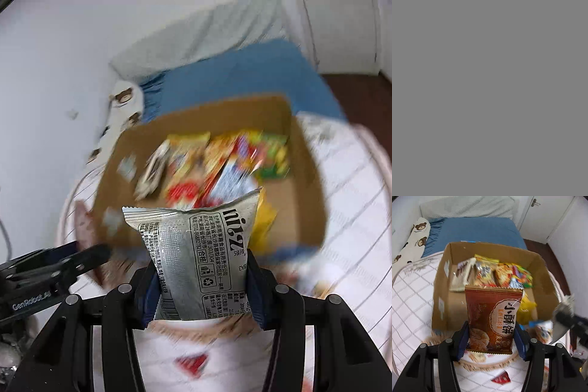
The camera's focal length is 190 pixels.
Compared with point (157, 295), is point (154, 178) farther from the camera? Return JSON. -> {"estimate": true}
Which sits closer to the camera, point (119, 226) or the silver-grey printed snack pouch near (198, 256), in this frame? Return JSON. -> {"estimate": "silver-grey printed snack pouch near (198, 256)"}
Looking at this photo, is point (101, 227) farther from the camera than point (241, 59)? Return JSON. -> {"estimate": false}
dist point (209, 128) to the silver-grey printed snack pouch near (198, 256)? (Unit: cm) Return JSON. -> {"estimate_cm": 29.6}
Please compute the straight-line distance between point (154, 178) and point (153, 355). (Unit: cm) Return JSON. -> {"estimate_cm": 35.7}
Length of the straight line joining point (101, 227) and point (119, 226)? (Unit: cm) Return JSON. -> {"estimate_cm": 4.3}
What depth would a depth sensor at the camera report for point (209, 128)? (Unit: cm) Return JSON. -> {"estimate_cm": 34.0}
